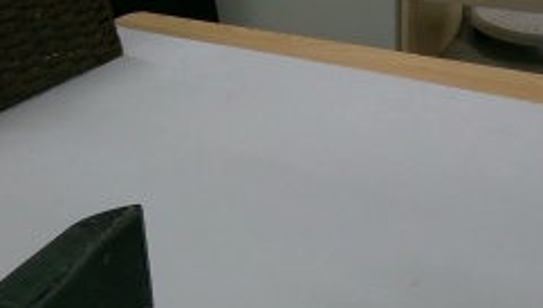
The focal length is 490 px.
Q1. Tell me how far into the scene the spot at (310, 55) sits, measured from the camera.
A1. Estimated at 22.2 in.

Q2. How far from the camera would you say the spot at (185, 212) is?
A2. Somewhere near 13.0 in.

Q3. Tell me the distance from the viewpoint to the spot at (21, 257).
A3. The camera is 12.4 in from the spot at (21, 257).

